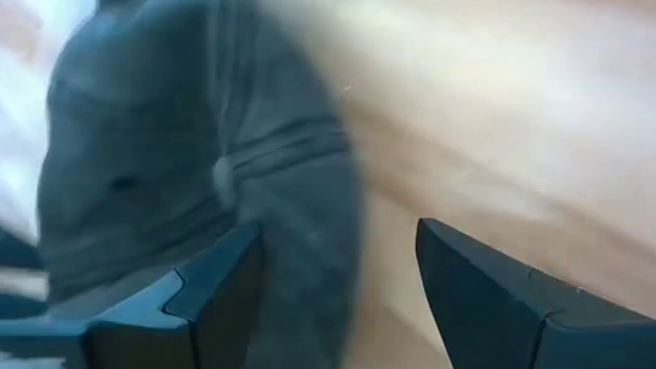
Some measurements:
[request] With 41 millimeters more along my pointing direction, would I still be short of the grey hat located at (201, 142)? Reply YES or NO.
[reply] YES
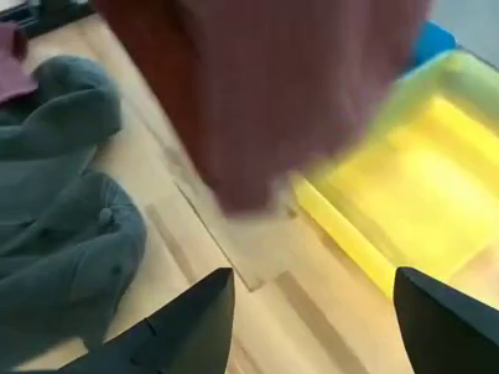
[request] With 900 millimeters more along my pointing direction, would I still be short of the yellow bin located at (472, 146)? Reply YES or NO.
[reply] NO
